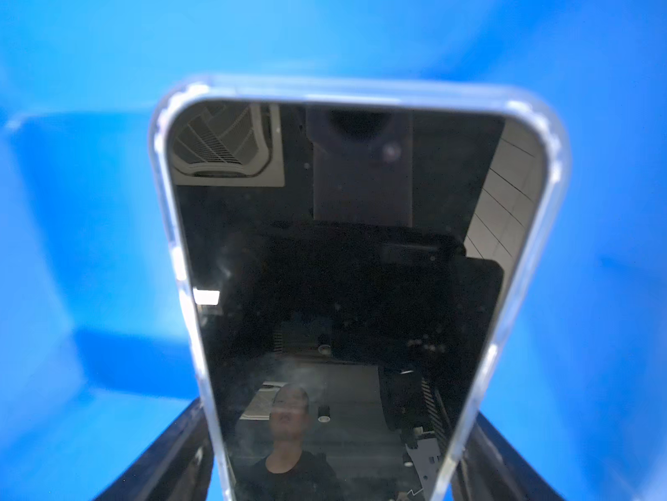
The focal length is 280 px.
Which is farther away in this picture, the point at (49, 285) or the point at (261, 459)? The point at (49, 285).
Which is farther away in this picture, the point at (127, 274) or the point at (461, 421)? The point at (127, 274).
Say how far the point at (15, 111) is from the point at (146, 330). Roughly 16.9 cm.
Give me the range from the camera to the point at (15, 111). Roughly 18.9 cm.
Depth reading at the point at (121, 263)? Roughly 21.7 cm.
Distance between the point at (261, 459) and the point at (127, 274) please Roughly 19.8 cm.
